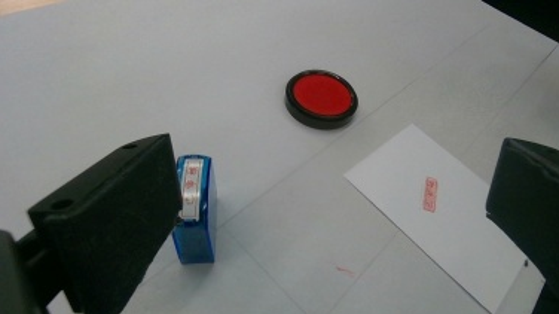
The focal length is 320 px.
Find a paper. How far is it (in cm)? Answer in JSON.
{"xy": [418, 183], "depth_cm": 27.9}
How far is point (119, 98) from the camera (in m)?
0.268
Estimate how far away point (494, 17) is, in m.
0.493
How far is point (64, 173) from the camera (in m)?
0.222
